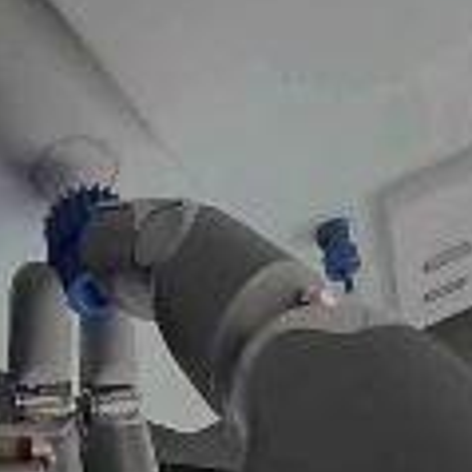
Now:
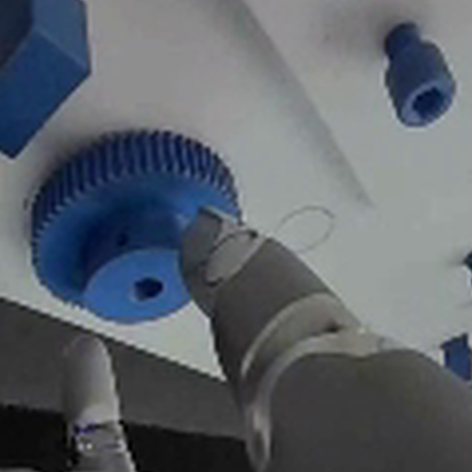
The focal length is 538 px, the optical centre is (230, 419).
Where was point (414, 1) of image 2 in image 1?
out of view
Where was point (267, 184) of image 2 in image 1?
out of view
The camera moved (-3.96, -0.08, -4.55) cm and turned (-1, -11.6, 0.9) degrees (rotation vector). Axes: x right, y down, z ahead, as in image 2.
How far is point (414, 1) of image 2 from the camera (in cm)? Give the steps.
Same point in image 1: out of view, so can't triangulate
Depth by eye ≈ 9.0 cm
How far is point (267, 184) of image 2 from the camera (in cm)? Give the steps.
Same point in image 1: out of view, so can't triangulate
Depth by eye ≈ 15.1 cm
